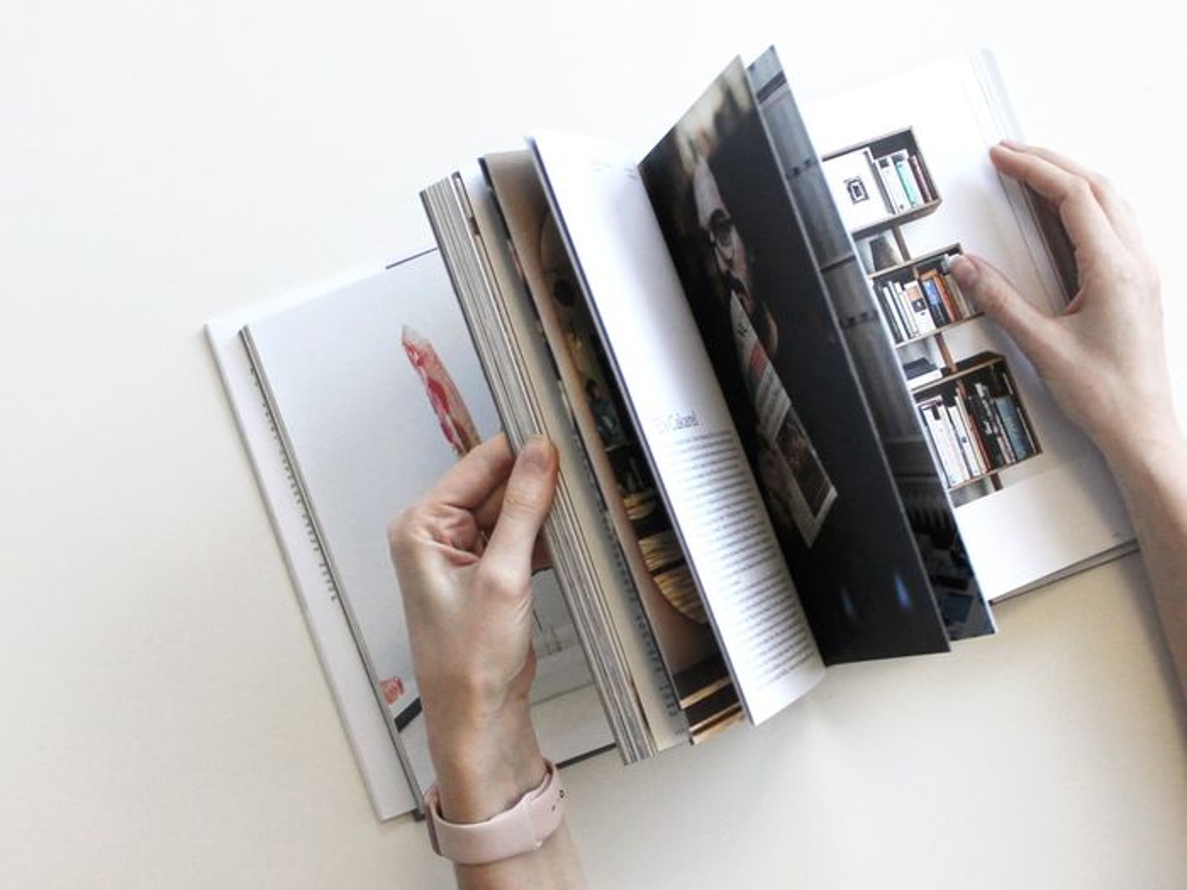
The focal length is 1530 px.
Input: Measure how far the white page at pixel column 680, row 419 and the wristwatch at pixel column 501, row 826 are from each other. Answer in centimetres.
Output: 20.5 cm
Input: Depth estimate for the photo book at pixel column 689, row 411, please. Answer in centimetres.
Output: 68.5 cm
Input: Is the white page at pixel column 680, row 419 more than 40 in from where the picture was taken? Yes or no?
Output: No
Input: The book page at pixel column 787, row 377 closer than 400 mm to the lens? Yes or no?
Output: No
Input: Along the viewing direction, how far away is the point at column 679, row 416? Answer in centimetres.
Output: 67.5 cm
